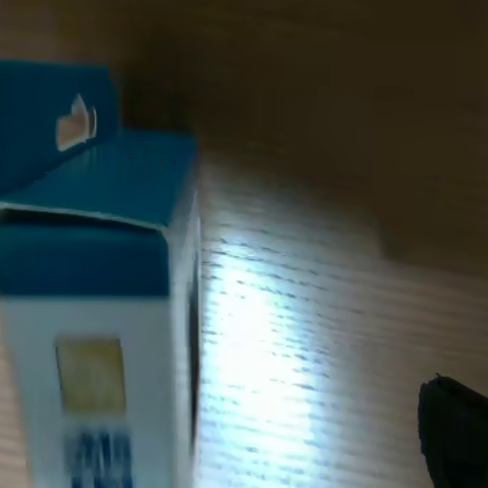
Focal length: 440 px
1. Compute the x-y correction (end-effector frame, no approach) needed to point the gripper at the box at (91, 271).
0.011 meters left / 0.049 meters up
